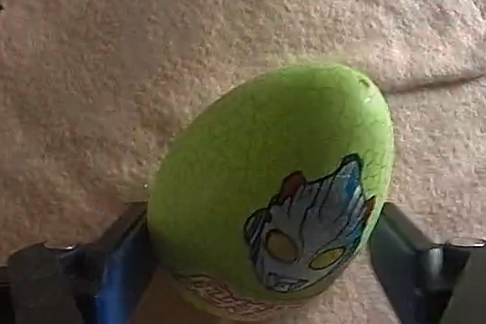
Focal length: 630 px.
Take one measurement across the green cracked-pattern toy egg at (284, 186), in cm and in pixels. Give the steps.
Physical size ≈ 4.7 cm
Endpoints: (151, 237), (392, 146)
Size in pixels = sqrt((392 - 151)^2 + (237 - 146)^2) = 258 px
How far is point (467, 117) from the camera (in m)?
0.151
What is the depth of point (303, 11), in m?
0.148
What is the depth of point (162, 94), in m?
0.139
